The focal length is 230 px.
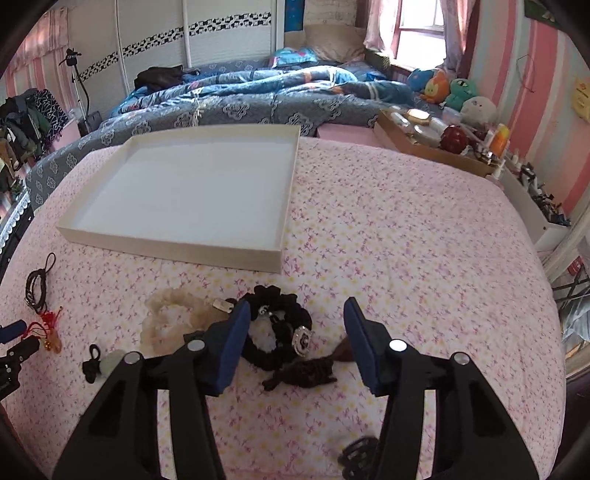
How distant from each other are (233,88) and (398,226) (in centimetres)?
125.2

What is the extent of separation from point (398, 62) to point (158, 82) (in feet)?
6.91

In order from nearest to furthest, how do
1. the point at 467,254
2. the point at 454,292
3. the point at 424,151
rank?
1. the point at 454,292
2. the point at 467,254
3. the point at 424,151

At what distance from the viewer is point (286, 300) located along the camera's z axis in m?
0.17

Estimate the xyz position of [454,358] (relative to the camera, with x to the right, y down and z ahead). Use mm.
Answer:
(60, 44, 62)

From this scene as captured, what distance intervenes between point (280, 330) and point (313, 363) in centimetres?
3.5

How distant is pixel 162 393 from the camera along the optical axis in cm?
12.6

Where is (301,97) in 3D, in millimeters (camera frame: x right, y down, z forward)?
(17, -456, 610)

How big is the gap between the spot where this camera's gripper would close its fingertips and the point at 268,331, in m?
0.06

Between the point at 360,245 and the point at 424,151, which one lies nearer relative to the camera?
the point at 360,245

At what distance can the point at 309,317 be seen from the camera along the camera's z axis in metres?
0.17

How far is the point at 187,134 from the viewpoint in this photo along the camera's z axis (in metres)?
0.33

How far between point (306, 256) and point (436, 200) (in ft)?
0.71

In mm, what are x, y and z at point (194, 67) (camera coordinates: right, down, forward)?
(-1074, -1856, 1700)

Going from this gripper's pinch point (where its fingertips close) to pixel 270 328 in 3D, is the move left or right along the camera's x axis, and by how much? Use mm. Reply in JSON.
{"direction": "left", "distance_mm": 21}

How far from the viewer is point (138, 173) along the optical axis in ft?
0.97

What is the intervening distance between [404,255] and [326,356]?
13.2cm

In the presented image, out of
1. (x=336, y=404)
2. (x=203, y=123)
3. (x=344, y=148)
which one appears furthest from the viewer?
(x=203, y=123)

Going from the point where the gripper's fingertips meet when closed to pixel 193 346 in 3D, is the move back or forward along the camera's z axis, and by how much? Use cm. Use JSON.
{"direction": "back", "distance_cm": 5.7}

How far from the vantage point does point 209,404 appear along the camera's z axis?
12.7 cm

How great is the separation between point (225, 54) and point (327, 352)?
2.73m

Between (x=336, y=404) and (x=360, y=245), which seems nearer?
(x=336, y=404)

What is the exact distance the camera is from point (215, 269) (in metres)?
0.20

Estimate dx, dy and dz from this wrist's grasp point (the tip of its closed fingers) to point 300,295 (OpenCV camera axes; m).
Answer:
(0.003, 0.008, 0.060)

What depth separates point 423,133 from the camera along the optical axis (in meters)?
0.43

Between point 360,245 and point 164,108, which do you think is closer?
point 360,245

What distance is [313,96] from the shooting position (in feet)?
2.04
